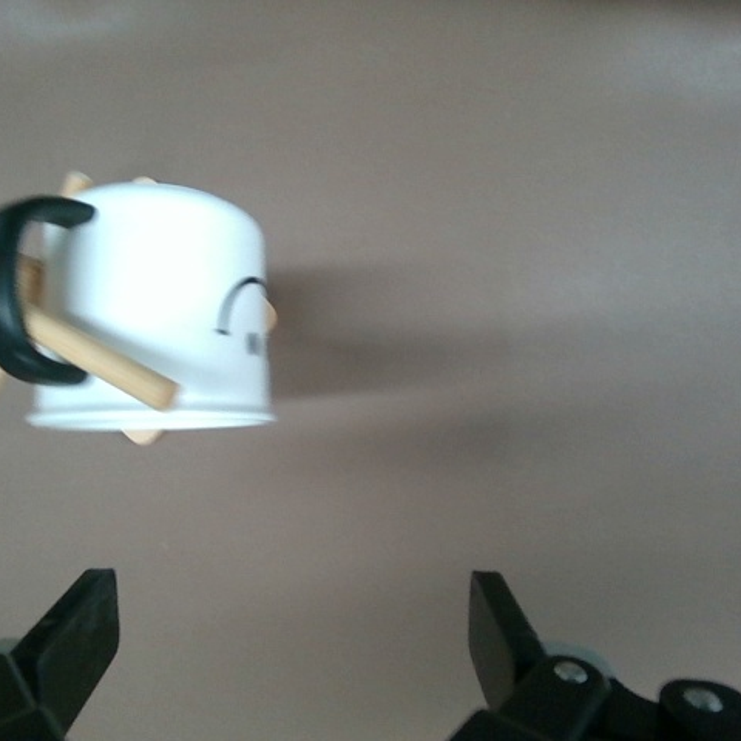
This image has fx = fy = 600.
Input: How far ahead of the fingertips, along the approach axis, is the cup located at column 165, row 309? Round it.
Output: 6 cm
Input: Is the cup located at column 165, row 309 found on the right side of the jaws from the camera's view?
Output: No
